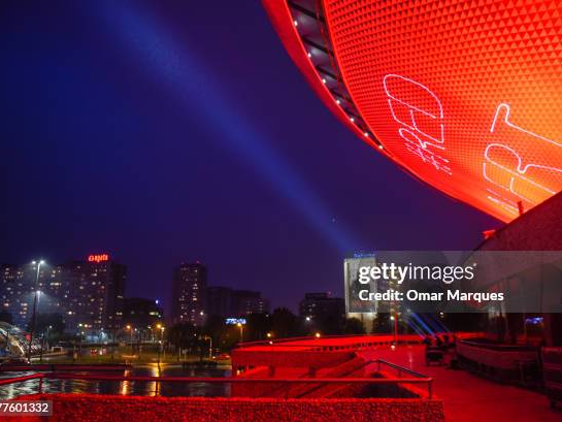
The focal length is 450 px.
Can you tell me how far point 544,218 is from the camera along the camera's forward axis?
1497 cm

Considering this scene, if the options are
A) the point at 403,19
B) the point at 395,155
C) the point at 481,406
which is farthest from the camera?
the point at 395,155

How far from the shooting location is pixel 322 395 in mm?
12738

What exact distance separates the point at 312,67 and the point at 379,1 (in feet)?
23.8

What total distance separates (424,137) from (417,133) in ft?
1.55

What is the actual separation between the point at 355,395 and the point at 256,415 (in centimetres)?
620

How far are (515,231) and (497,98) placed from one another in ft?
17.6

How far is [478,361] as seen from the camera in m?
14.7

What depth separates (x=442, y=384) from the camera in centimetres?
1314

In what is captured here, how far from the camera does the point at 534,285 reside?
17497 mm

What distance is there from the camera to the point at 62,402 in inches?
306

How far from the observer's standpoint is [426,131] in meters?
22.1

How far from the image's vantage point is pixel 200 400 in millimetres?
7516

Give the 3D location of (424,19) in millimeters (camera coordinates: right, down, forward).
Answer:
(4874, -6517, 15344)

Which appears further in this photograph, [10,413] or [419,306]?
[419,306]

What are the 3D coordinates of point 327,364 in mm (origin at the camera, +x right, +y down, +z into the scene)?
(2175, 7178, 21196)

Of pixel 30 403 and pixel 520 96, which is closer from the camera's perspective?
pixel 30 403

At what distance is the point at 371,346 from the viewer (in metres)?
37.7

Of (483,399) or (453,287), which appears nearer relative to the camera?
(483,399)

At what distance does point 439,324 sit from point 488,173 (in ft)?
153

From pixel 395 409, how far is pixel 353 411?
2.19ft

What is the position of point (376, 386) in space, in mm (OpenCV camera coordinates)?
(2417, 4411, 11393)

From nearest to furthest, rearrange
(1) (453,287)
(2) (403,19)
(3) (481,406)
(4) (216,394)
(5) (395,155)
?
1. (3) (481,406)
2. (2) (403,19)
3. (4) (216,394)
4. (5) (395,155)
5. (1) (453,287)
